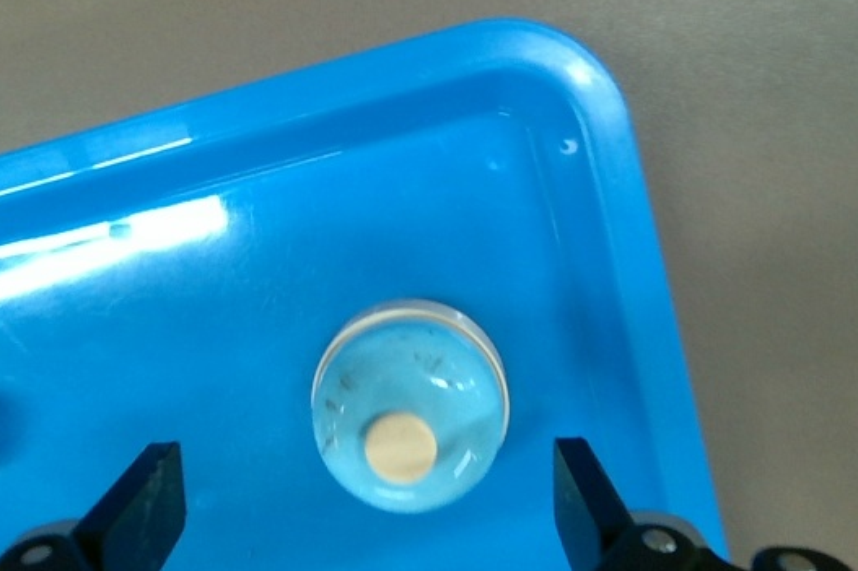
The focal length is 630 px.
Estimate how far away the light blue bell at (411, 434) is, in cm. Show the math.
True size: about 6.5 cm
Edges: (411, 300), (411, 513)
Apparent size = 513 - 300 = 213 px
Distance from the camera = focal length * true size / apparent size = 630 * 6.5 / 213 = 19.2 cm
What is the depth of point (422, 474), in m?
0.176
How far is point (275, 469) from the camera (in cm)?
22.5
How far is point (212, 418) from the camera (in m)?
0.225
